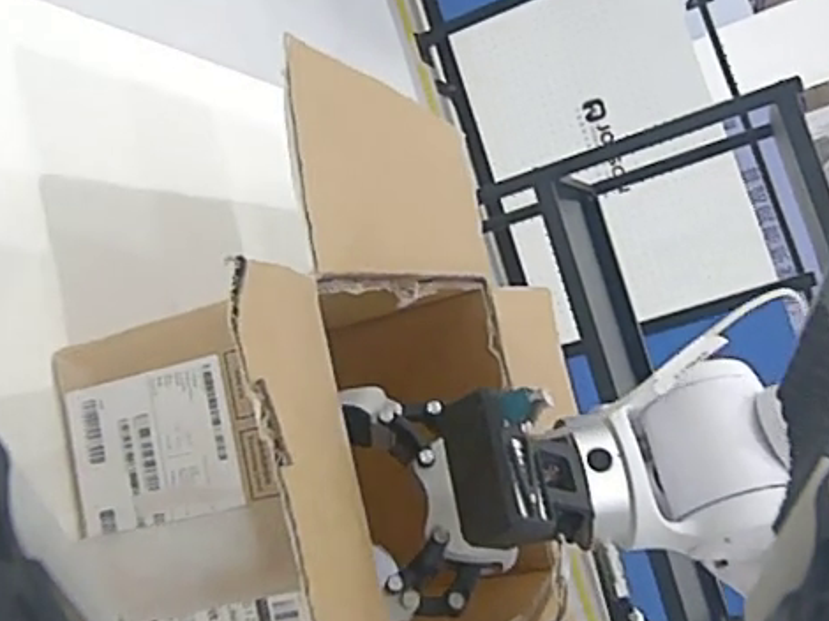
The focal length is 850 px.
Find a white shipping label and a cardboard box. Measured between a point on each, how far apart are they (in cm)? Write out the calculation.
White shipping label: pixel (157, 445), depth ~ 41.1 cm
Cardboard box: pixel (235, 516), depth ~ 38.5 cm
Difference in the image plane ~ 5.1 cm
Depth difference = 41.1 - 38.5 = 2.6 cm
Total distance = sqrt(difference in the image plane**2 + depth difference**2) = sqrt(5.1**2 + 2.6**2) = 5.7 cm
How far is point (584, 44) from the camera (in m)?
3.406
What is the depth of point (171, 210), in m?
0.585
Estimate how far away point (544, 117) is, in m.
3.452
